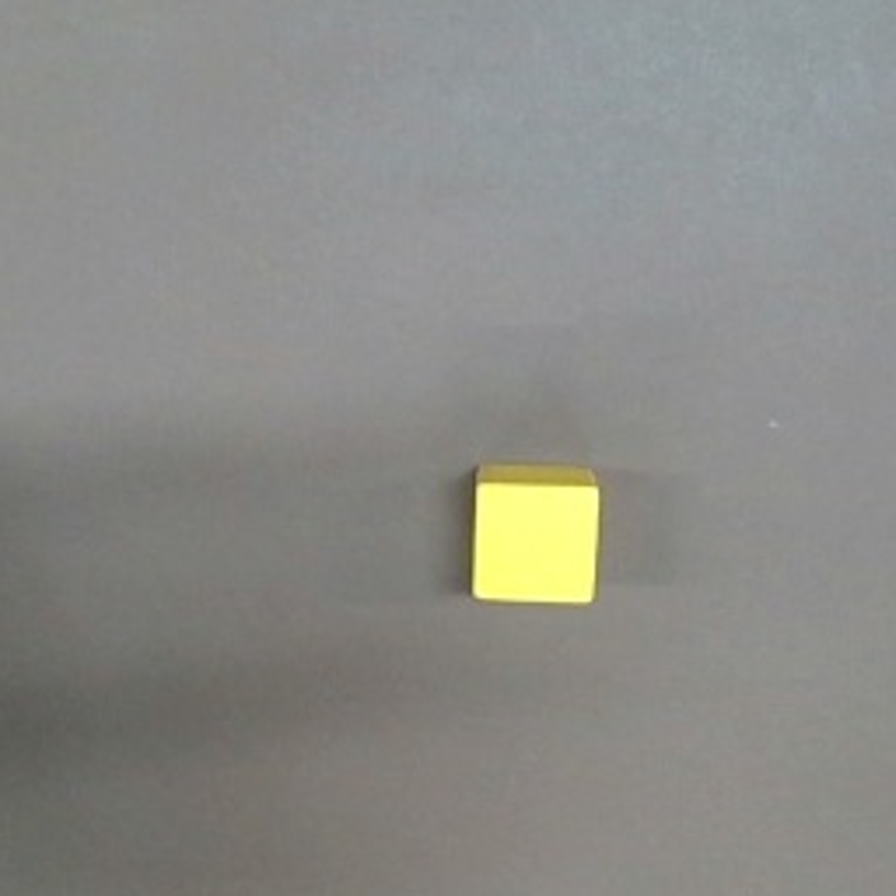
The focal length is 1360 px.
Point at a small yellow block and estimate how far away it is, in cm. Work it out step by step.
Position in the image: (530, 544)
Edges: (535, 467), (535, 600)
Size in pixels = 600 - 467 = 133 px
True size ≈ 5.4 cm
Depth = focal length · true size / size in pixels = 1360 · 5.4 / 133 = 55.2 cm
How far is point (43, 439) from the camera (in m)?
0.589
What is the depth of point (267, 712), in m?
0.619
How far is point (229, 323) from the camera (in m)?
0.577
